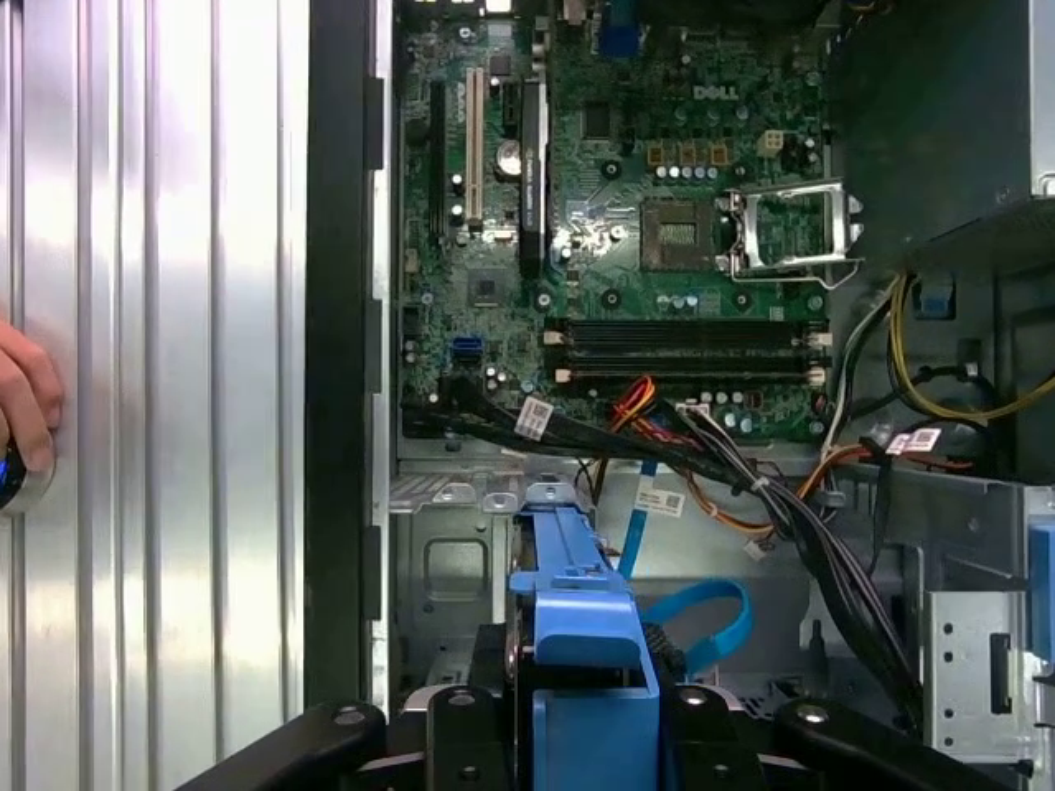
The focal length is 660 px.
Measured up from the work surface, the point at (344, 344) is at 174 millimetres.
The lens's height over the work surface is 389 millimetres.
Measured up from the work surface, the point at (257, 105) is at 0 millimetres.
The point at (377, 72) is 169 millimetres above the work surface.
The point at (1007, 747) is 158 millimetres above the work surface.
